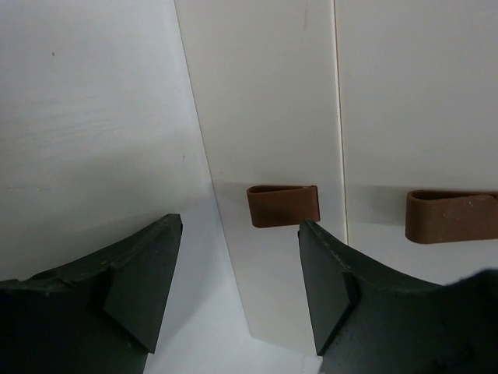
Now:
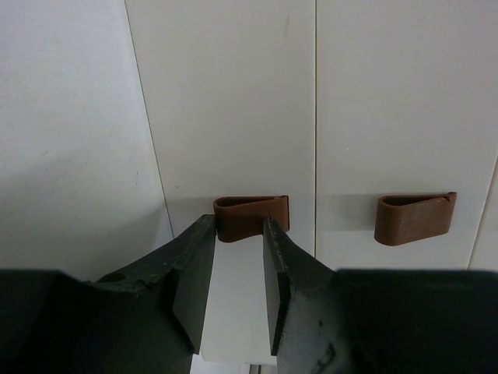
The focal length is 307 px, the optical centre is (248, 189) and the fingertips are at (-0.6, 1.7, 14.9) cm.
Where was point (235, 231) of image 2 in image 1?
[267, 218]
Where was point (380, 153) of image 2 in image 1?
[408, 143]
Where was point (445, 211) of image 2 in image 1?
[493, 212]
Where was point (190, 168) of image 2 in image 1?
[230, 156]
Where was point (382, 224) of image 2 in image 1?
[411, 220]
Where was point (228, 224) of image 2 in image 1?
[260, 211]
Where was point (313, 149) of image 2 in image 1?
[338, 139]
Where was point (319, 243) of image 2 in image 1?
[351, 236]
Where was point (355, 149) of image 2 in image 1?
[381, 139]
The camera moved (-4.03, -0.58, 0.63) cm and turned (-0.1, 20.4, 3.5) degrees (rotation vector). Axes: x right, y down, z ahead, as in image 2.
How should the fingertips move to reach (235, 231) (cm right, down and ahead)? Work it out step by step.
In image 1: (267, 218)
Lens distortion: small
Corrected for the turn = (267, 218) rotated by (0.1, -20.4, -3.5) degrees = (157, 221)
Disparity in x = 157 − 235 = -78 px
Pixels from centre = 157 − 248 = -91 px
Depth = (focal length × move right − pixels from centre × move ahead) ÷ disparity = (307 × (-4.03) − (-91) × 0.63) ÷ (-78) = (-1237.21 − (-57.33)) ÷ (-78) = -1179.88 ÷ (-78) = 15.1 cm
Right of the camera = (x − centre x) × depth ÷ focal length = (235 − 248) × 15.1 ÷ 307 = -0.6 cm
Down from the camera = (y − centre y) × depth ÷ focal length = (231 − 189) × 15.1 ÷ 307 = 2.1 cm
From the fingertips = (right, down, depth) − fingertips = (-0.6, 2.1, 15.1) − (-0.6, 1.7, 14.9) = (0.0, 0.4, 0.2) cm
Would the fingertips close on that exact spot? yes
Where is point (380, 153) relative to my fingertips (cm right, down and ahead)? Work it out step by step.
In image 1: (408, 143)
Lens distortion: small
Corrected for the turn = (408, 143) rotated by (0.1, -20.4, -3.5) degrees = (284, 142)
Disparity in x = 284 − 380 = -96 px
Pixels from centre = 284 − 248 = 36 px
Depth = (focal length × move right − pixels from centre × move ahead) ÷ disparity = (307 × (-4.03) − 36 × 0.63) ÷ (-96) = (-1237.21 − 22.68) ÷ (-96) = -1259.89 ÷ (-96) = 13.1 cm
Right of the camera = (x − centre x) × depth ÷ focal length = (380 − 248) × 13.1 ÷ 307 = 5.6 cm
Down from the camera = (y − centre y) × depth ÷ focal length = (153 − 189) × 13.1 ÷ 307 = -1.5 cm
From the fingertips = (right, down, depth) − fingertips = (5.6, -1.5, 13.1) − (-0.6, 1.7, 14.9) = (6.2, -3.2, -1.8) cm
Would the fingertips close on that exact spot? no
